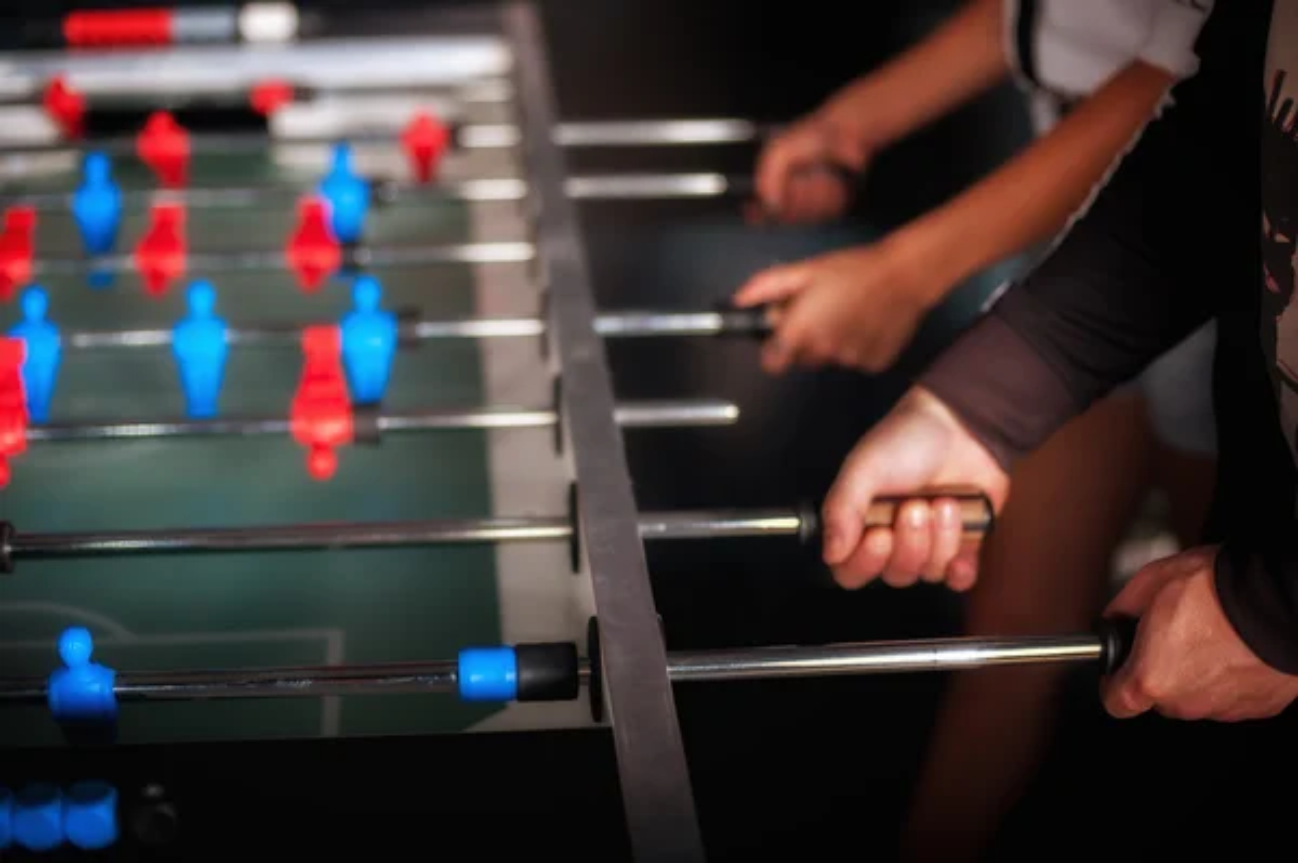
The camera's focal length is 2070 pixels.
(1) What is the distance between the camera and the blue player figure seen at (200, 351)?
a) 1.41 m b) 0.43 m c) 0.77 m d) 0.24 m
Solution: a)
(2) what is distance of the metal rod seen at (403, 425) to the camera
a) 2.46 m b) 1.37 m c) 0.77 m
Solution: b)
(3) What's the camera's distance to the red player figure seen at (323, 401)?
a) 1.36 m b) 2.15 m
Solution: a)
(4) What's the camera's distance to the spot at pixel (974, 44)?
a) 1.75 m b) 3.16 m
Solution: a)
